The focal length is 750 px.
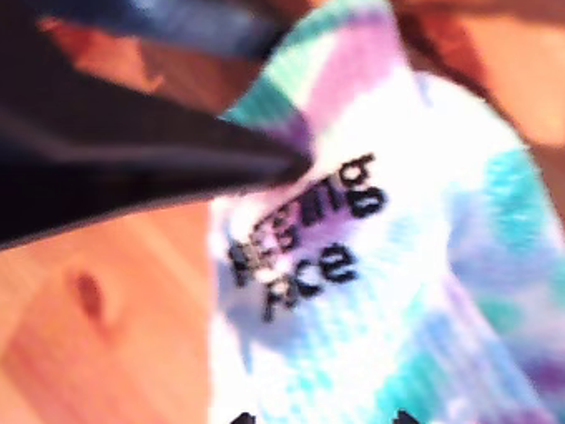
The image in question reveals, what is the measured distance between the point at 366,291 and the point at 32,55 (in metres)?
0.083

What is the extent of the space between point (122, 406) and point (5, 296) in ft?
0.218

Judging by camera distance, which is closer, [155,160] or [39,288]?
[155,160]

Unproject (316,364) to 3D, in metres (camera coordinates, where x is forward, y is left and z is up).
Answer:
(0.168, -0.008, -0.035)

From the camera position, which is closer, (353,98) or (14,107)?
(14,107)

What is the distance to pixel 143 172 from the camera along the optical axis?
0.168 metres

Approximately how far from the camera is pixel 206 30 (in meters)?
0.192

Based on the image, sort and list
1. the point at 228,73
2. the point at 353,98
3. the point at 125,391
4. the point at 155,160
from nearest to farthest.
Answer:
1. the point at 155,160
2. the point at 353,98
3. the point at 228,73
4. the point at 125,391

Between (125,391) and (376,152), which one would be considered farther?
(125,391)

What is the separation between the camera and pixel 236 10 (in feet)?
0.610

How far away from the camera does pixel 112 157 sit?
142mm

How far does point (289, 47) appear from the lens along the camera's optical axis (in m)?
0.185

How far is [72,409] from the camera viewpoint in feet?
0.883

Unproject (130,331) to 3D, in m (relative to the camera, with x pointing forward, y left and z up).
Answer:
(0.252, 0.051, -0.040)

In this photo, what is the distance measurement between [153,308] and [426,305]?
0.110m

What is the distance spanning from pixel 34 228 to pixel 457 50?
108 millimetres

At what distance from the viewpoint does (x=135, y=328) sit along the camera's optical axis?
251mm

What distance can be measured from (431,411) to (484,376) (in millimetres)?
14

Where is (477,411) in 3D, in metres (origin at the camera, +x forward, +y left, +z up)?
(0.163, -0.043, -0.044)

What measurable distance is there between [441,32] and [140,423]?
0.157 m

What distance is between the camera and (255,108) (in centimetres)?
19.0

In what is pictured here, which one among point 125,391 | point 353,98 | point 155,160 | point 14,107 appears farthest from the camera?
point 125,391

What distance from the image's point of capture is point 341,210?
170 mm
